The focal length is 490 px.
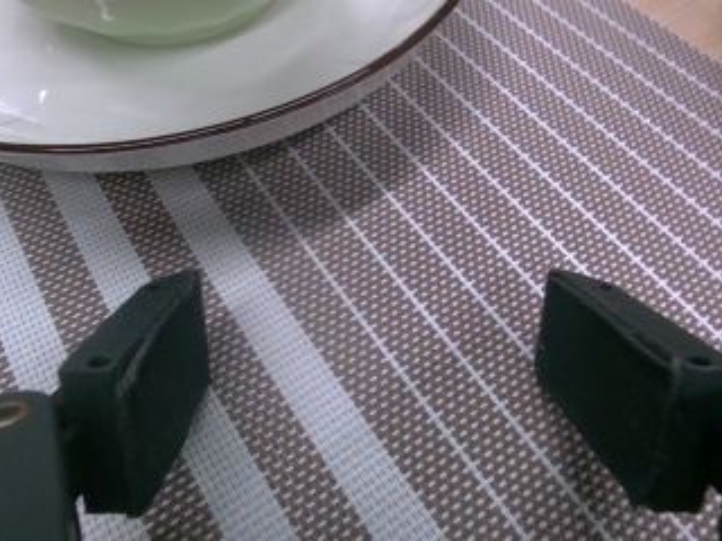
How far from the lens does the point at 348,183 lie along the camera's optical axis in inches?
5.01

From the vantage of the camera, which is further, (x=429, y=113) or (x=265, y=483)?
(x=429, y=113)

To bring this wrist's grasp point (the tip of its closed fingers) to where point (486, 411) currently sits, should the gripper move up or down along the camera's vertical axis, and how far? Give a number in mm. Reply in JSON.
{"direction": "down", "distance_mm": 22}

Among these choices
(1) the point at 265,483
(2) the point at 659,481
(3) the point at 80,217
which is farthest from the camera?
(3) the point at 80,217

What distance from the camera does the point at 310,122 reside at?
0.339ft

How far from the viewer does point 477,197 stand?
0.13m

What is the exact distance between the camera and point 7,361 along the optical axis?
0.327 feet

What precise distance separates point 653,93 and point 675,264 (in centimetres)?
5.9

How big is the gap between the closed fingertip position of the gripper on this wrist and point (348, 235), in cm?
1.7

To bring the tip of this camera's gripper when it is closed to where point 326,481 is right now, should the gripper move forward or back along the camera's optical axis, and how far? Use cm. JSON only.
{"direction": "back", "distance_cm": 2.0}

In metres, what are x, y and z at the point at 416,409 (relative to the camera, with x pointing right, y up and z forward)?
(0.011, -0.029, 0.102)

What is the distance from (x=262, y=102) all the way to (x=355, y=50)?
33mm

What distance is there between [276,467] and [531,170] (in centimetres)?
9.8

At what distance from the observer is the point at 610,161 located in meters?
0.14

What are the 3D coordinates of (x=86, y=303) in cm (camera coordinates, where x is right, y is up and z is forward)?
(-6.3, -0.7, 10.7)

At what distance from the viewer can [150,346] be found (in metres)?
0.07

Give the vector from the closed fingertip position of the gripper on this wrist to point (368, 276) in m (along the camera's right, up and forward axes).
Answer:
(0.000, 0.006, 0.001)

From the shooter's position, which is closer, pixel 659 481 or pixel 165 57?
pixel 659 481

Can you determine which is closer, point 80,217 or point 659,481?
point 659,481

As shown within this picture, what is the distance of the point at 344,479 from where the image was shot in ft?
0.31

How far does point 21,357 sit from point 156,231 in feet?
0.13

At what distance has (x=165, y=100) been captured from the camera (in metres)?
0.13

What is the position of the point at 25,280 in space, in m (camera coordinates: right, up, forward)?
(-0.079, -0.002, 0.109)

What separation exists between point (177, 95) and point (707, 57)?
0.530 ft

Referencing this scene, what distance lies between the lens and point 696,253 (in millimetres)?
124

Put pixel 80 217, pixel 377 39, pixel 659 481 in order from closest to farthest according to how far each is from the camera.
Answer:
pixel 659 481, pixel 80 217, pixel 377 39
